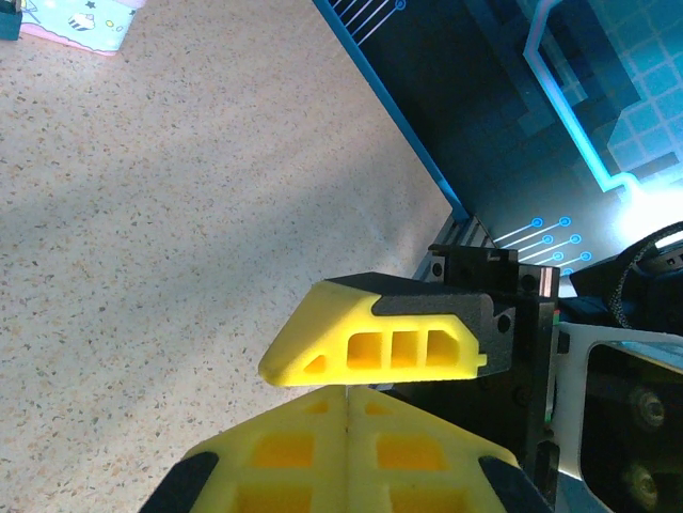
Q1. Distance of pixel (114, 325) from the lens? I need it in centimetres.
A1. Around 28.0 centimetres.

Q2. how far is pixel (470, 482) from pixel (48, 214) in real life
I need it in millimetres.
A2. My estimate is 313 millimetres.

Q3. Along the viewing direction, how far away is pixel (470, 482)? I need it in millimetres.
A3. Roughly 57 millimetres from the viewpoint.

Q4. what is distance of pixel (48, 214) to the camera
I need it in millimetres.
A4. Somewhere near 277 millimetres.

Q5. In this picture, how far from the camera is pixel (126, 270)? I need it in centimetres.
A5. It's 29.8 centimetres away.

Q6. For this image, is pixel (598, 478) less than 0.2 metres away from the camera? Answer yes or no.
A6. yes

